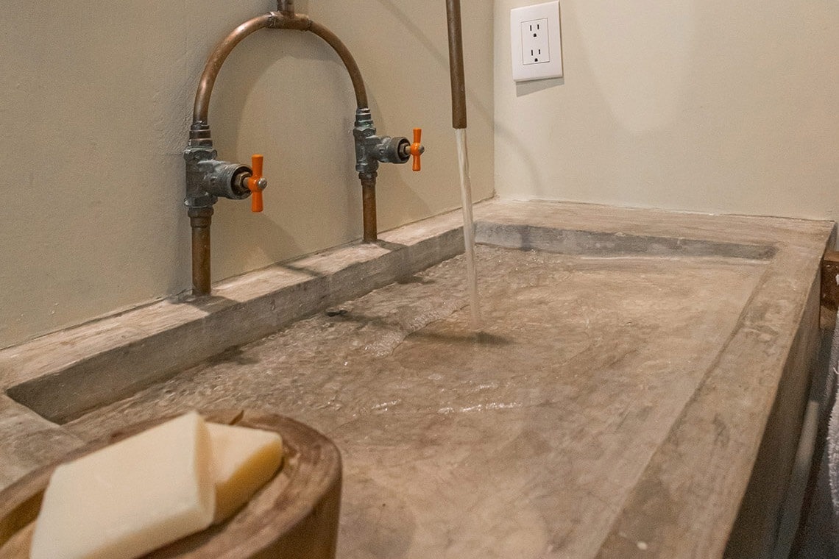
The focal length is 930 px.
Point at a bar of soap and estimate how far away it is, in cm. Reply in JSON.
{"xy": [241, 464], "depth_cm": 55.8}
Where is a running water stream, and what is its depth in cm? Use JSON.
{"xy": [468, 229], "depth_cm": 104.0}
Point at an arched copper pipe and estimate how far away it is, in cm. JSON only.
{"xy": [202, 123], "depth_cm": 96.1}
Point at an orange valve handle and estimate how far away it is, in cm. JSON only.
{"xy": [256, 184], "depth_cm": 94.8}
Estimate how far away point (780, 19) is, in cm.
128.8
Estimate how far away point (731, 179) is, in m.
1.373
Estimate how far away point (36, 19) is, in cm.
85.2
